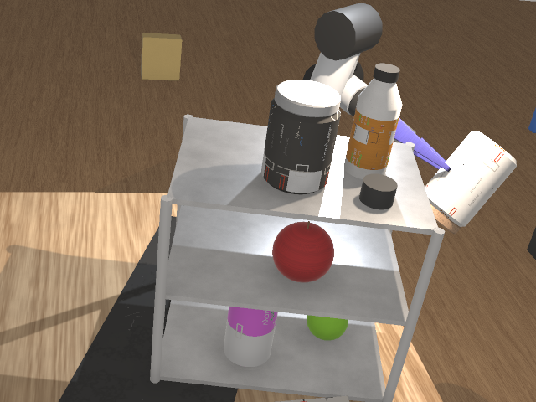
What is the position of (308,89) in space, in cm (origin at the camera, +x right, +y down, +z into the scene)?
(4.7, -13.0, 83.0)

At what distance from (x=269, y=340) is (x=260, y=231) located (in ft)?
0.512

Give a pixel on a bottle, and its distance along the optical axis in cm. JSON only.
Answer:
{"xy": [374, 124], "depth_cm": 86.7}

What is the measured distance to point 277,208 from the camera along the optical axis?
822 mm

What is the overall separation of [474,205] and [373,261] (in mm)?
207

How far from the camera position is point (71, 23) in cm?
395.4

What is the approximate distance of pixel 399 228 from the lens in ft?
2.705

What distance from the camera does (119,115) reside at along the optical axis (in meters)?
3.062

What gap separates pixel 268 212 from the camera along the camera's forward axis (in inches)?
32.15

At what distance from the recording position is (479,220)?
2701 mm

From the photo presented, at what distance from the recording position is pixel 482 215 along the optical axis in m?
2.737

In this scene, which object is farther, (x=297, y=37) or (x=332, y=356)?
(x=297, y=37)

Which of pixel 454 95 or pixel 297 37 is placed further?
pixel 297 37

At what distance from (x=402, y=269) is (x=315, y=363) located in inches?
55.39

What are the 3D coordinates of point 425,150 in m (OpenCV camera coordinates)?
(0.245, -0.078, 1.109)

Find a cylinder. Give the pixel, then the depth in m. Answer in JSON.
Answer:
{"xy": [378, 191], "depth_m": 0.836}

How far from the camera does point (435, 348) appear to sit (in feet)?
6.735

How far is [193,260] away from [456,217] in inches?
16.38

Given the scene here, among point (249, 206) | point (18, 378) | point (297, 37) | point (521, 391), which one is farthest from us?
point (297, 37)
